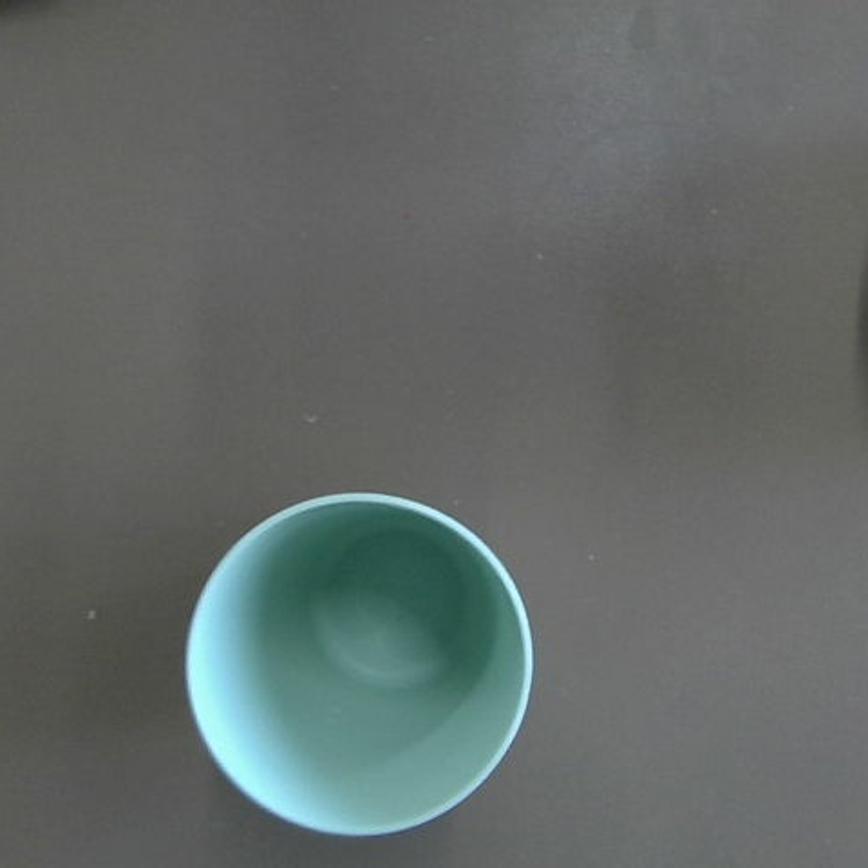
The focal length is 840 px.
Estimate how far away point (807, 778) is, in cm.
26.8
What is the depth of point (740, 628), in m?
0.27
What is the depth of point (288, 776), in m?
0.20
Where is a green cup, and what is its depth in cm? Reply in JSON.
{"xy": [360, 641], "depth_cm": 26.9}
